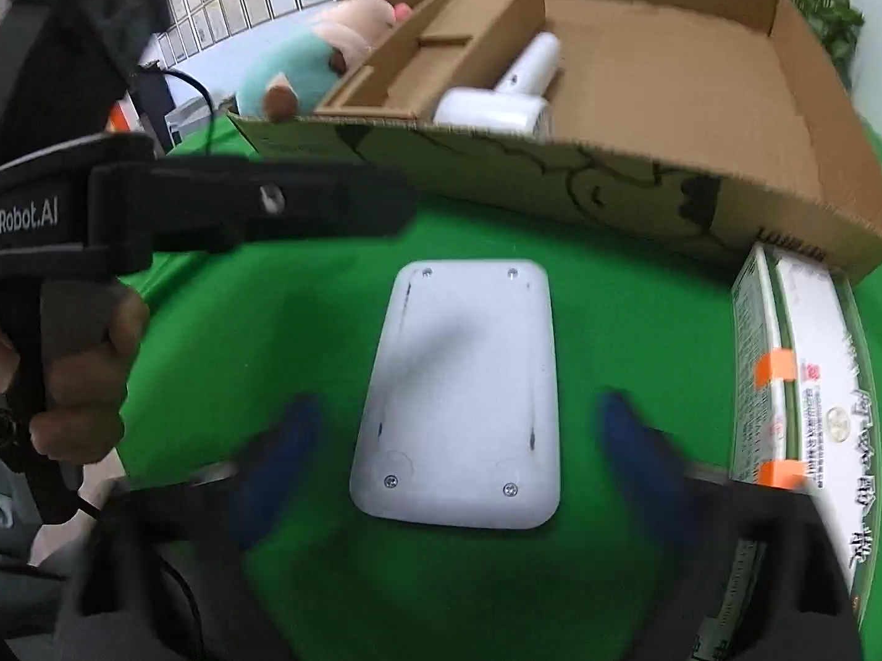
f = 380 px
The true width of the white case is 5.4 centimeters.
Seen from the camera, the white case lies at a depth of 9.3 centimeters.
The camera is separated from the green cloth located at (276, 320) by 17.9 centimeters.
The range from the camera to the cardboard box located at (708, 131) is 19.6 centimeters.
